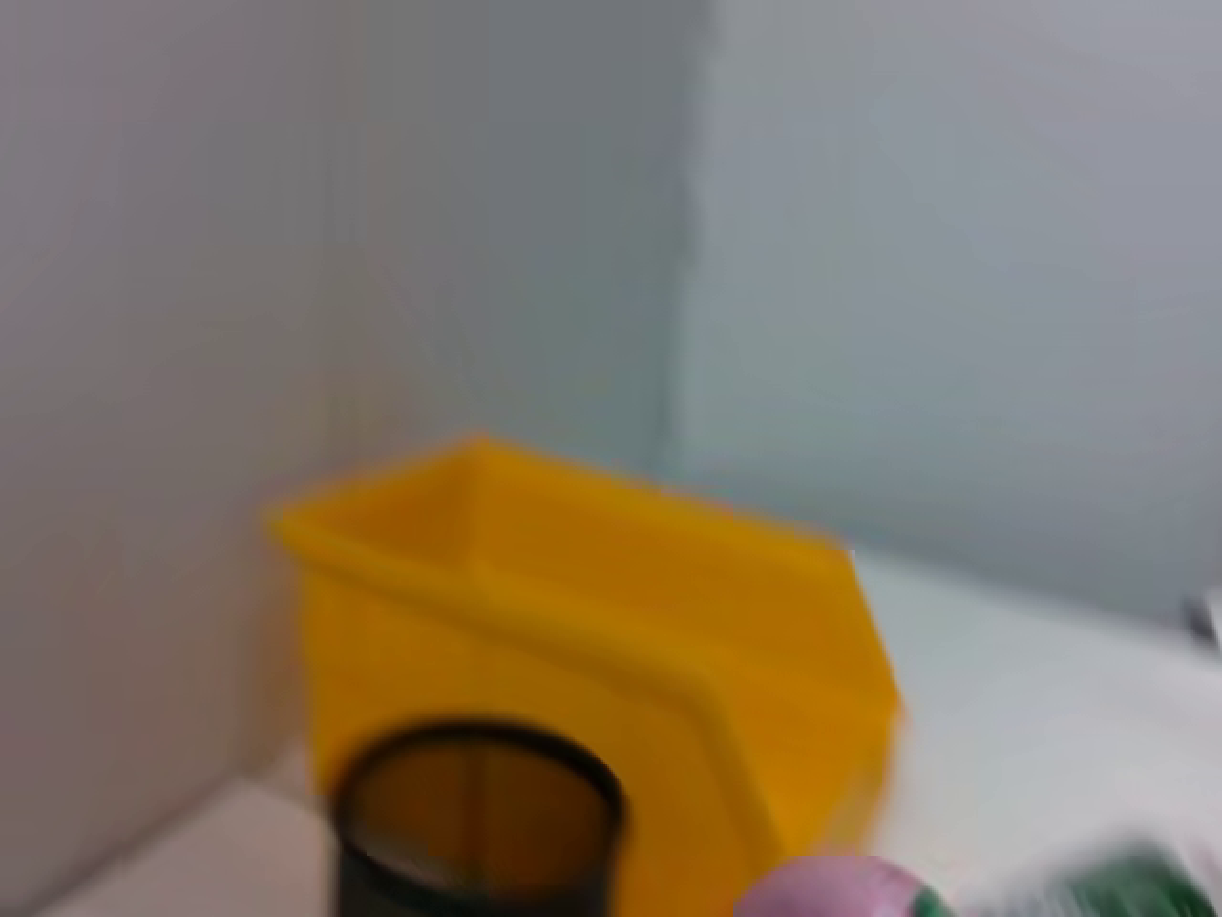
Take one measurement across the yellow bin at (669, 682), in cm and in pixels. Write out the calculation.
Actual span: about 26.3 cm
Opposite edges: (304, 600), (883, 776)
Span in pixels = sqrt((883 - 304)^2 + (776 - 600)^2) = 605 px
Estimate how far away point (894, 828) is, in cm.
56.0
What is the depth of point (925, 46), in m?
0.794
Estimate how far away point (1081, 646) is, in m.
0.821
